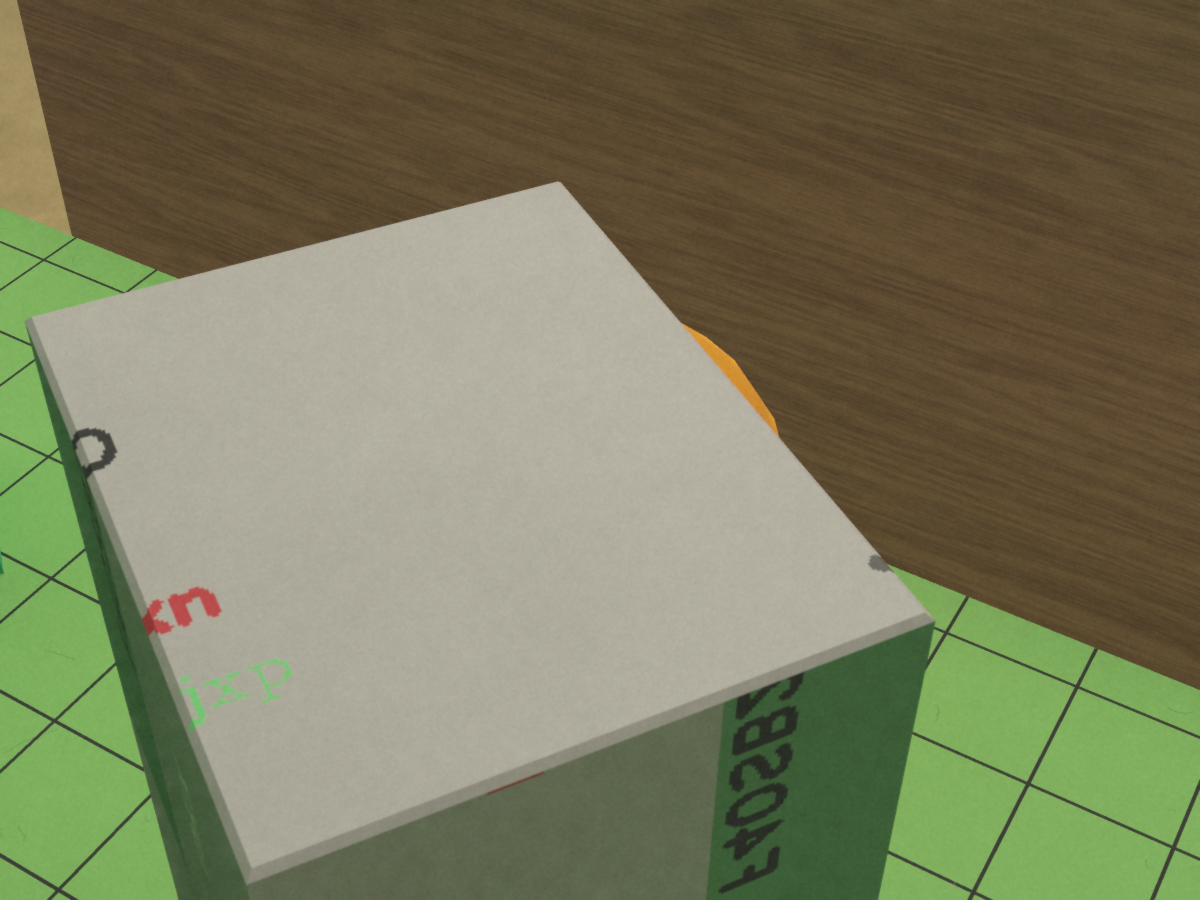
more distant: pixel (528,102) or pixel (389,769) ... Pixel (528,102).
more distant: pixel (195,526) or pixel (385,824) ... Pixel (195,526).
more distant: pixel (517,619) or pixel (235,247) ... Pixel (235,247).
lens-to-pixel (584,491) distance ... 6.9 in.
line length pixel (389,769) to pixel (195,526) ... 1.5 in.
